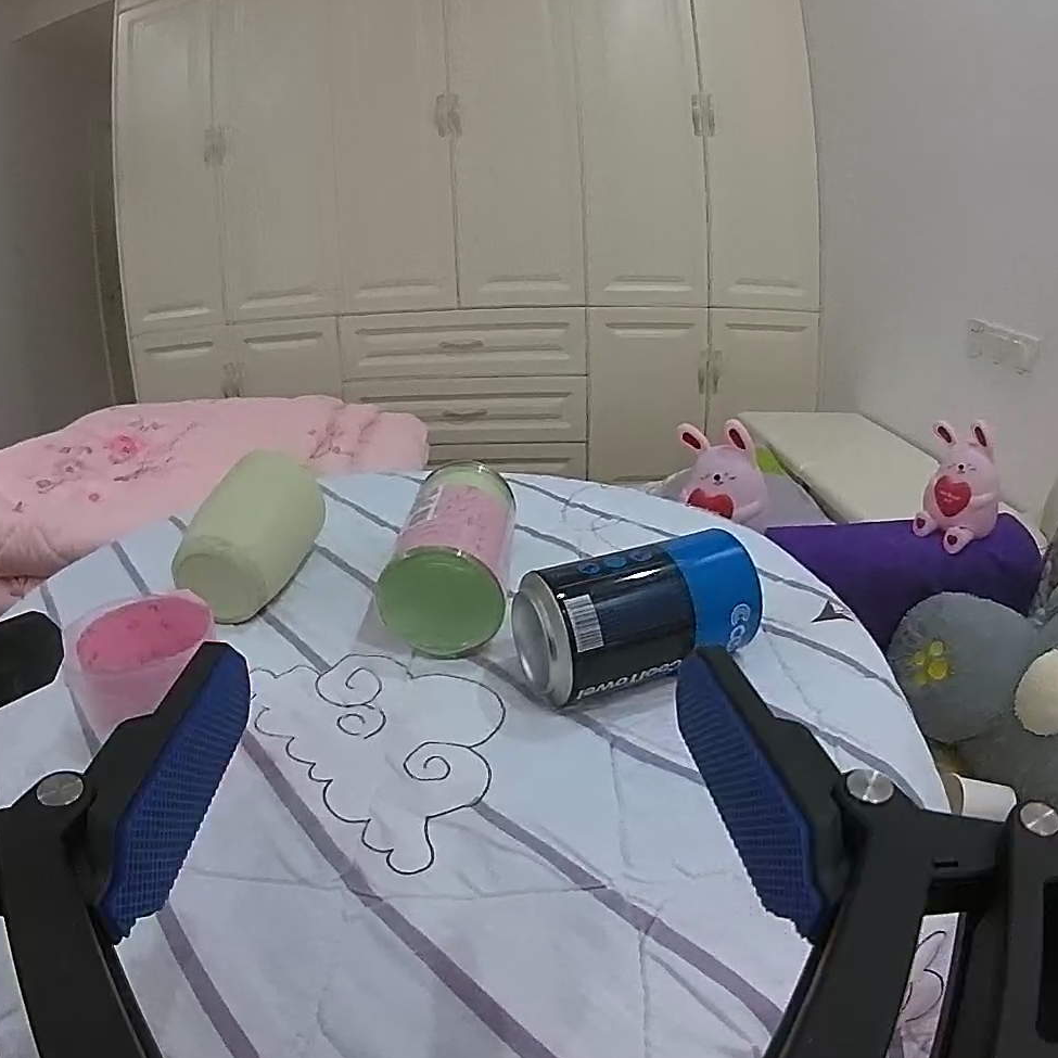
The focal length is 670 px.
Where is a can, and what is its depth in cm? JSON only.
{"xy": [613, 620], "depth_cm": 28.1}
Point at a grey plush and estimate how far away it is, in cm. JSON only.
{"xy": [981, 654], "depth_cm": 55.8}
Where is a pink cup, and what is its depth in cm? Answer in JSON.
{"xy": [131, 645], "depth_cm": 26.0}
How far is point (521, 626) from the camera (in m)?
0.311
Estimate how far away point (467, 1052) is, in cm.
13.7
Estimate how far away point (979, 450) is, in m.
0.662
